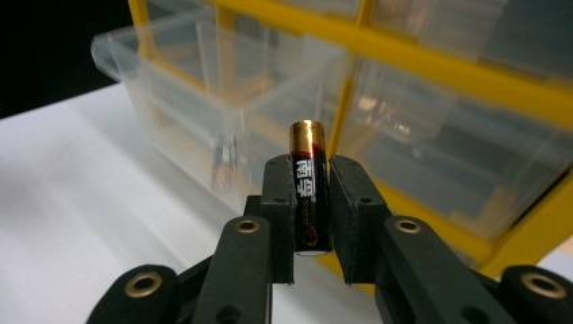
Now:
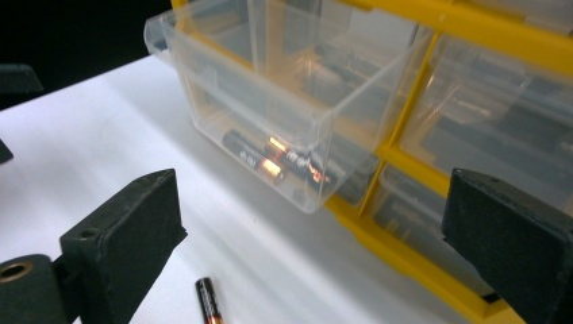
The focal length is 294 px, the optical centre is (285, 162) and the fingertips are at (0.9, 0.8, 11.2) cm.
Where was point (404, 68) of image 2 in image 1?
[324, 81]
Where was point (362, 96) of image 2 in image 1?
[282, 100]
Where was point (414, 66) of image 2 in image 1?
[333, 80]
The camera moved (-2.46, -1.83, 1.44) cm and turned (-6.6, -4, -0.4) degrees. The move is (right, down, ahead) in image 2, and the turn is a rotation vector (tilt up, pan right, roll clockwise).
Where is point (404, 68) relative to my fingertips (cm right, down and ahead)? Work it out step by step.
In image 1: (324, 81)
Lens distortion: small
Without the rotation = (324, 81) rotated by (6.6, 4, 0.4) degrees = (348, 42)
Parallax in x = 348 − 404 = -56 px
Pixels from centre = 348 − 285 = 63 px
Depth = (focal length × move right − pixels from centre × move ahead) / parallax = (294 × (-2.46) − 63 × 1.44) / (-56) = (-723.24 − 90.72) / (-56) = -813.96 / (-56) = 14.5 cm
Right of the camera = (x − centre x) × depth / focal length = (404 − 285) × 14.5 / 294 = 5.9 cm
Down from the camera = (y − centre y) × depth / focal length = (68 − 162) × 14.5 / 294 = -4.6 cm
From the fingertips = (right, down, depth) − fingertips = (5.9, -4.6, 14.5) − (0.9, 0.8, 11.2) = (5.0, -5.4, 3.3) cm
Would closing now pinch that exact spot? no
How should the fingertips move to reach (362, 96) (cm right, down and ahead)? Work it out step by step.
In image 1: (282, 100)
Lens distortion: small
Without the rotation = (282, 100) rotated by (6.6, 4, 0.4) degrees = (303, 63)
Parallax in x = 303 − 362 = -59 px
Pixels from centre = 303 − 285 = 18 px
Depth = (focal length × move right − pixels from centre × move ahead) / parallax = (294 × (-2.46) − 18 × 1.44) / (-59) = (-723.24 − 25.92) / (-59) = -749.16 / (-59) = 12.7 cm
Right of the camera = (x − centre x) × depth / focal length = (362 − 285) × 12.7 / 294 = 3.3 cm
Down from the camera = (y − centre y) × depth / focal length = (96 − 162) × 12.7 / 294 = -2.9 cm
From the fingertips = (right, down, depth) − fingertips = (3.3, -2.9, 12.7) − (0.9, 0.8, 11.2) = (2.4, -3.7, 1.5) cm
Would closing now pinch that exact spot? no
